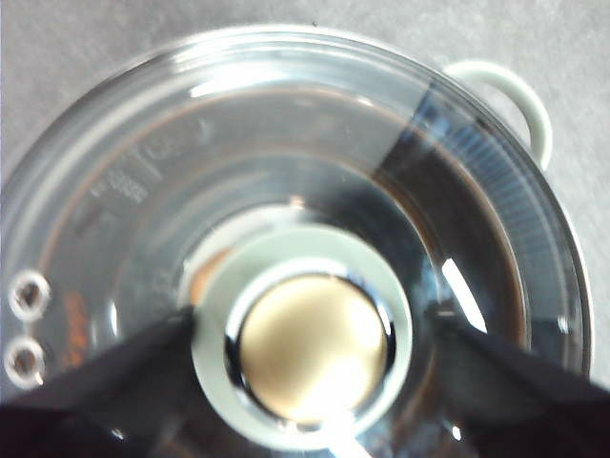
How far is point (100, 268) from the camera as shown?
196mm

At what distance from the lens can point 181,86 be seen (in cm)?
17.8

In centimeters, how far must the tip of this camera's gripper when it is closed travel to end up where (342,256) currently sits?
2.2

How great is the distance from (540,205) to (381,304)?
110mm

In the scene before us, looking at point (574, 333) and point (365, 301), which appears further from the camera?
point (574, 333)

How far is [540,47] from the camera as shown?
0.349 metres

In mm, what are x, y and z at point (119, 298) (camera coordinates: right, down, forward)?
(-91, 33, 207)

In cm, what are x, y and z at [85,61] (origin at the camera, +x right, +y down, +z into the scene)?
(-16.1, -11.9, 30.8)

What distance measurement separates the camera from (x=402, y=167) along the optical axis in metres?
0.218

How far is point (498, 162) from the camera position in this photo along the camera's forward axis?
193mm

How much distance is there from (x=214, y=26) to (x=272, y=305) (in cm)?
27.1

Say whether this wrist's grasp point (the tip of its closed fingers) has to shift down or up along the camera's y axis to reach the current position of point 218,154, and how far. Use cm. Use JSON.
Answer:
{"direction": "up", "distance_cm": 6.3}

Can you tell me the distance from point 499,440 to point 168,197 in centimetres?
17.2

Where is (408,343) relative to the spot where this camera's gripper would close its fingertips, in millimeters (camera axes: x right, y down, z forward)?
(32, 11, 10)

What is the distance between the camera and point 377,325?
0.118m

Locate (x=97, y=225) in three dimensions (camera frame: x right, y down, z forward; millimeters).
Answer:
(-93, -2, 190)

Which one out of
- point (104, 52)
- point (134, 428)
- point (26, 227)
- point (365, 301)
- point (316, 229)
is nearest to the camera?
point (134, 428)

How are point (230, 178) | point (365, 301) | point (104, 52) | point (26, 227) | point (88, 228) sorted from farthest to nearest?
point (104, 52) > point (230, 178) > point (88, 228) > point (26, 227) > point (365, 301)

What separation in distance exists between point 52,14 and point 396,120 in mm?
272

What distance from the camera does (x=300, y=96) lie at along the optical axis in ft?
0.638

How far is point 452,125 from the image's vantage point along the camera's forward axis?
0.194 metres

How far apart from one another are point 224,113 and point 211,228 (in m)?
0.065

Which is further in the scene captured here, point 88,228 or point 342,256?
point 88,228

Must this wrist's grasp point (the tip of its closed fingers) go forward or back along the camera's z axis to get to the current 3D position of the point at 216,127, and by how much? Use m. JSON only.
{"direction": "forward", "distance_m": 0.064}

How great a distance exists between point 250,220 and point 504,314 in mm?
136

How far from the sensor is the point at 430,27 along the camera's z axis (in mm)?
339

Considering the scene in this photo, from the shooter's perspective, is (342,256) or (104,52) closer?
(342,256)
